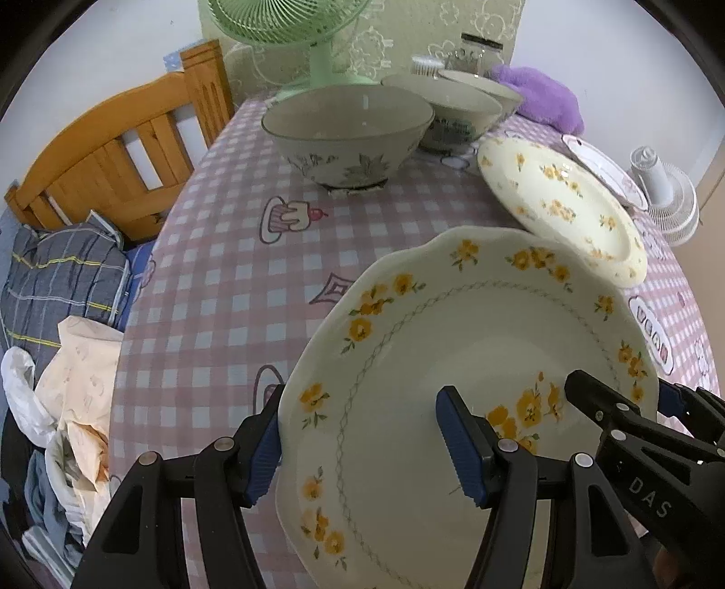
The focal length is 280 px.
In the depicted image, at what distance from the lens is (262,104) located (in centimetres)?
32.4

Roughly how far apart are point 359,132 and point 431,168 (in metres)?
0.078

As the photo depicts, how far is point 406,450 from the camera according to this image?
4.49 inches

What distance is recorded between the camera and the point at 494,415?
4.75 inches

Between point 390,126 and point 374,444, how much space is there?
227 millimetres

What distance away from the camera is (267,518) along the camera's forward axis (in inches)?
4.18

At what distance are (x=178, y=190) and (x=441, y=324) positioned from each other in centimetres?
70.2

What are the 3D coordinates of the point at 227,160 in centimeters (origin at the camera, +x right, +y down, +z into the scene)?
(-15.0, -17.0, 24.1)

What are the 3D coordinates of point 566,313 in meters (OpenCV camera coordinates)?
(0.114, -0.002, 0.128)

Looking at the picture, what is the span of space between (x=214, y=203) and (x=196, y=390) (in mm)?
165

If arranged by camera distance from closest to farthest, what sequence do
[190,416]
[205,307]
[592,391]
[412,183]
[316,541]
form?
[316,541] → [592,391] → [190,416] → [205,307] → [412,183]

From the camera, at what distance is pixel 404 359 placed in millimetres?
123

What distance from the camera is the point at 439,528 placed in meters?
0.101

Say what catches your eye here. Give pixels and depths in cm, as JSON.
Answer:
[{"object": "tablecloth", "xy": [235, 272], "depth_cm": 17.2}, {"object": "flat plate", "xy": [562, 204], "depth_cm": 22.0}, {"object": "held plate", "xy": [476, 345], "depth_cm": 13.1}]

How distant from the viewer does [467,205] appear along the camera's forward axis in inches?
8.31

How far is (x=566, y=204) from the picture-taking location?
22.1cm

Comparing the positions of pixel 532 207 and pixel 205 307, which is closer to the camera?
pixel 205 307
